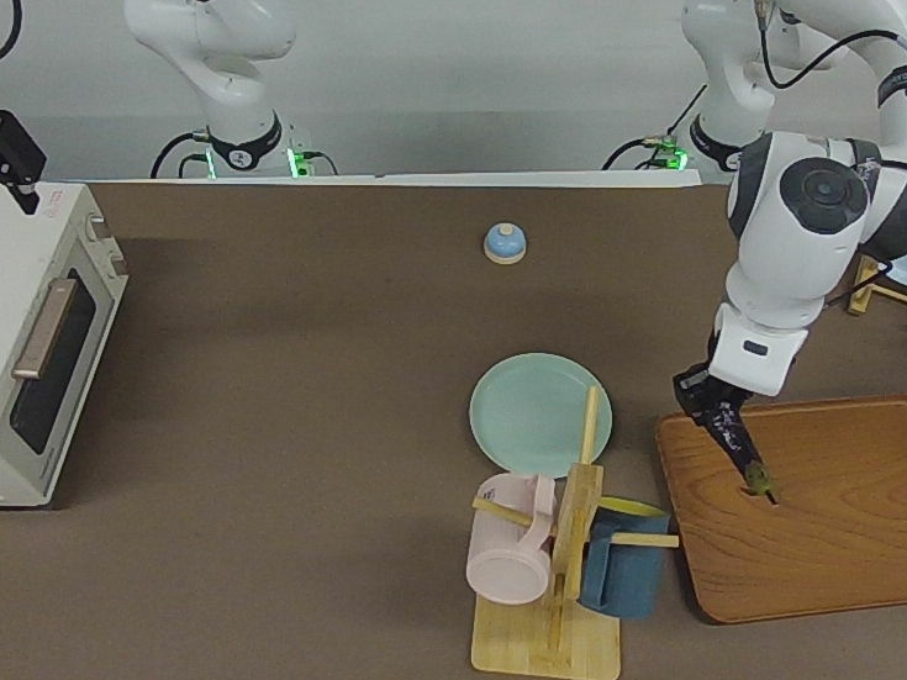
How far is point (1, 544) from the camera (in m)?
0.886
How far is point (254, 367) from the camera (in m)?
1.038
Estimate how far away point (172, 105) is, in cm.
182.6
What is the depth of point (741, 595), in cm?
85.9
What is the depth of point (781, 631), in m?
0.844
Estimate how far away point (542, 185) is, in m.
1.248
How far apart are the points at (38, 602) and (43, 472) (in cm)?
14.4
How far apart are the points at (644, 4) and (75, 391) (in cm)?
137.8
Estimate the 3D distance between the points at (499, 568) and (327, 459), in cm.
34.5
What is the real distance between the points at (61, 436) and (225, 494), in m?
0.207
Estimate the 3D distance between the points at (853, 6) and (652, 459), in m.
0.546
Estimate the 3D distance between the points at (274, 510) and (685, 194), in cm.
79.9
